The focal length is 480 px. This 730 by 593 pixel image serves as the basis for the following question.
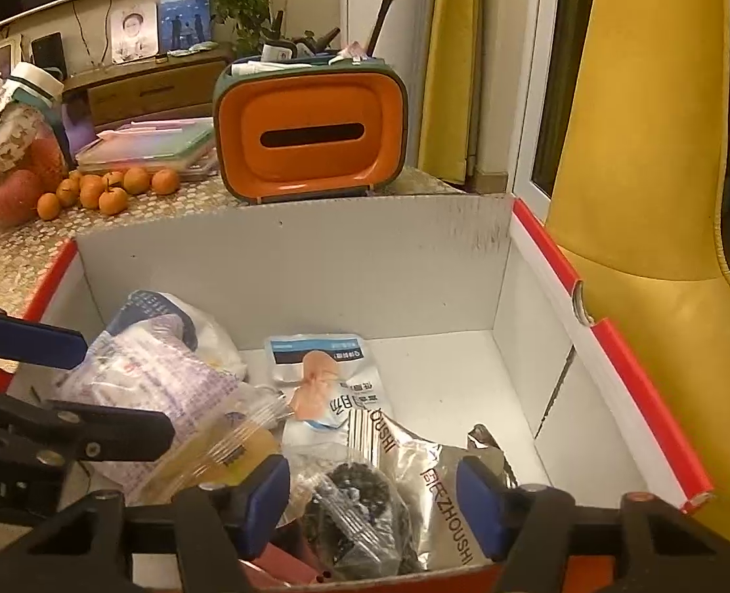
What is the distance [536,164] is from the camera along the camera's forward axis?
1.516 meters

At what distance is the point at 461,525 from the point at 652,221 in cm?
32.3

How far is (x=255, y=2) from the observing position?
153.1 centimetres

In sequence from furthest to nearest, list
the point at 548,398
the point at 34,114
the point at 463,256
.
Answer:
the point at 34,114
the point at 463,256
the point at 548,398

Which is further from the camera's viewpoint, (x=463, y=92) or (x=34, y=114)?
(x=463, y=92)

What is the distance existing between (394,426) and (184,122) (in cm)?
57.8

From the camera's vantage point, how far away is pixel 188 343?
0.266 m

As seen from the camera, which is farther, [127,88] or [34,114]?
[127,88]

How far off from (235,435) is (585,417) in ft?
0.529

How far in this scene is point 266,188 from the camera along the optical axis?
486 mm

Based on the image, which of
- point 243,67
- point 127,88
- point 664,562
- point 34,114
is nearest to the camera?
point 664,562

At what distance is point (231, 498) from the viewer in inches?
3.63

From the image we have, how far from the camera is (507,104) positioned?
148.7 centimetres

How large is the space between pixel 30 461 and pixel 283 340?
0.718 feet

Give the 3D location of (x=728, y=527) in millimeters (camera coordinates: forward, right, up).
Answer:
(313, 329, -197)

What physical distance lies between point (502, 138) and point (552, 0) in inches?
20.58

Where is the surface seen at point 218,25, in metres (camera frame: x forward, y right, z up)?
(1.660, -0.570, 1.080)

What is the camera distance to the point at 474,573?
0.380 ft

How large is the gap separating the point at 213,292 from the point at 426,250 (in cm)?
13.8

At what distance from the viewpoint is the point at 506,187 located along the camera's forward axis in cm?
164.5

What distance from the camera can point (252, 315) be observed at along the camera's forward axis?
31.9 centimetres

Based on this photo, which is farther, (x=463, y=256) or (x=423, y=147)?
(x=423, y=147)

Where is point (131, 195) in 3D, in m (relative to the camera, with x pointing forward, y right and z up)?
(0.564, -0.294, 0.134)
